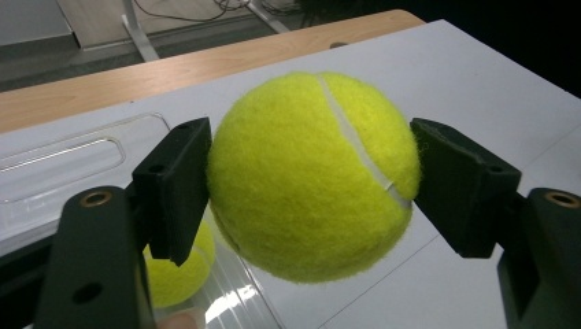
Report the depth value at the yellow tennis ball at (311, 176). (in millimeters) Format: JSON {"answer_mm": 78}
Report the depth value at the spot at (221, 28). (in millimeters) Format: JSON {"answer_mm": 1843}
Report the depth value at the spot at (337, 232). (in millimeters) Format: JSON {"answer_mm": 81}
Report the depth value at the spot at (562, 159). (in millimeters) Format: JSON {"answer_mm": 374}
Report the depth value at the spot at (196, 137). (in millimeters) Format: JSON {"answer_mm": 94}
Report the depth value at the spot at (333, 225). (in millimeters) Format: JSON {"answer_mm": 80}
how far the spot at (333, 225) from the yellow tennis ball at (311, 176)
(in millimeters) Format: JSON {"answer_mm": 15}
